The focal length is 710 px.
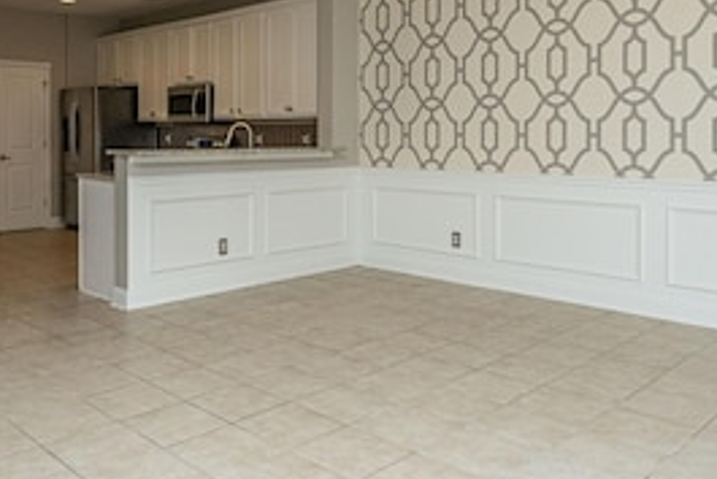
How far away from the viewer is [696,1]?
4.66m

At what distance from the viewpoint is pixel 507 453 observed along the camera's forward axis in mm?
2876

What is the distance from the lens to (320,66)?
636cm

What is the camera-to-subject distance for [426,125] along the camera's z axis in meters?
6.13

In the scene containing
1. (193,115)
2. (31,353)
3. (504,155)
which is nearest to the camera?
(31,353)

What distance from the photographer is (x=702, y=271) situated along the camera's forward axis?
15.9 ft

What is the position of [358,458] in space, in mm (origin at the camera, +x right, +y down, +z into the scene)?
(-22, 793, 2762)

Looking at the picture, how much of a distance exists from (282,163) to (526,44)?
213 cm

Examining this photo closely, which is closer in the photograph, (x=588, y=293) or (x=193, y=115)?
(x=588, y=293)

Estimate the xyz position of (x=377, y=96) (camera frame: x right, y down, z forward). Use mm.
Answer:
(140, -1325, 6443)

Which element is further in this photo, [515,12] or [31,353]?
[515,12]

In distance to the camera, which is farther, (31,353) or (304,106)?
(304,106)

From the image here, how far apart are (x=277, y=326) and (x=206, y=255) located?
1.10 metres

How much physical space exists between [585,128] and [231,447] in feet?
11.7

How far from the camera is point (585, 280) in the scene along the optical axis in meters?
5.33

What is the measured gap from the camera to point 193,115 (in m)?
7.70

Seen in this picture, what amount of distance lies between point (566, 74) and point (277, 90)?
2.77 meters

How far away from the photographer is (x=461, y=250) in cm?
598

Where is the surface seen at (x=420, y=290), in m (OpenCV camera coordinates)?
(0.44, 0.36, 5.65)

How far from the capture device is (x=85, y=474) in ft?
8.23

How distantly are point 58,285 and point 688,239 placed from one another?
4.55 meters

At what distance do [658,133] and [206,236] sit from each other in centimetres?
319

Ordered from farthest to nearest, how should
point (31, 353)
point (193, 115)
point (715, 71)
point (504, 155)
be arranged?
point (193, 115) → point (504, 155) → point (715, 71) → point (31, 353)
